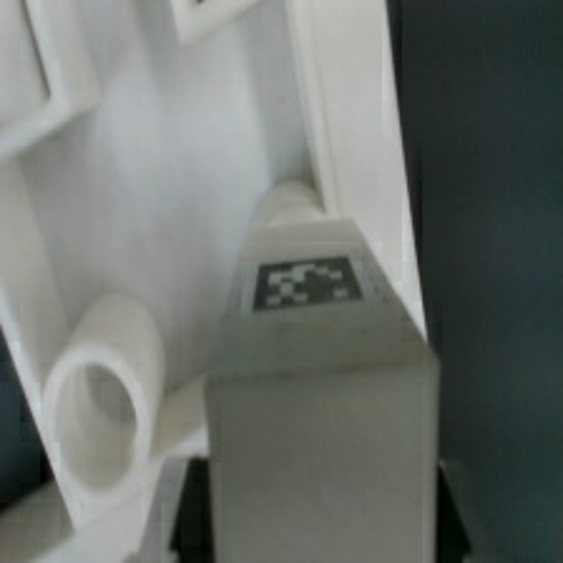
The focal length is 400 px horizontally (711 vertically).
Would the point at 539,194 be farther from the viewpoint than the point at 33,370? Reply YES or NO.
YES

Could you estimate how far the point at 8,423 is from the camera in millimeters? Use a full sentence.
From the lens, the point at 8,423 is about 153 mm away.

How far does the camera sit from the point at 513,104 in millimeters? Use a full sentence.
The scene depth at the point at 513,104 is 149 mm.

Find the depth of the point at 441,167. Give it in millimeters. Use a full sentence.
The point at 441,167 appears at a camera distance of 150 mm.

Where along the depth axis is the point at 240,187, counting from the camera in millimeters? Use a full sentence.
The distance between the lens and the point at 240,187 is 144 mm.

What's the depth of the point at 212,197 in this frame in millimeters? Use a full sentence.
The point at 212,197 lies at roughly 143 mm from the camera.

